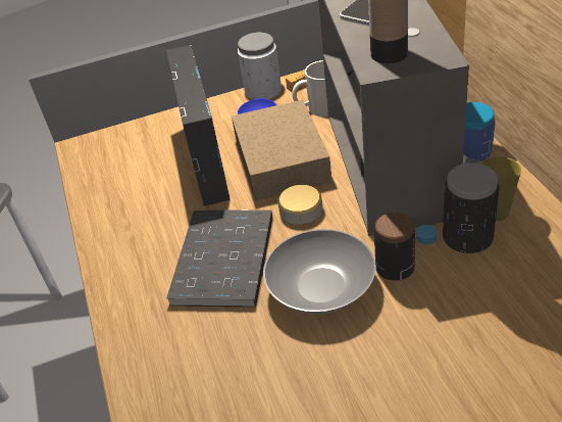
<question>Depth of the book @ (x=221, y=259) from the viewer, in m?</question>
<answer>1.30</answer>
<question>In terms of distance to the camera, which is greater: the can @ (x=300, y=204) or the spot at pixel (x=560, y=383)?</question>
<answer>can @ (x=300, y=204)</answer>
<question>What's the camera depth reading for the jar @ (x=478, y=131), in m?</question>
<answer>1.39</answer>
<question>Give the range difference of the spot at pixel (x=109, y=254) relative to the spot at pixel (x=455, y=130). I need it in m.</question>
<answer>0.18</answer>
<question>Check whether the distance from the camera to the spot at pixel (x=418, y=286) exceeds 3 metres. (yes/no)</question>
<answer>No</answer>
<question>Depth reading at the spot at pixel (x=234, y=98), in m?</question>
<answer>1.73</answer>
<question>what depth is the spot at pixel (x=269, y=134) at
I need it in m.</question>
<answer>1.48</answer>
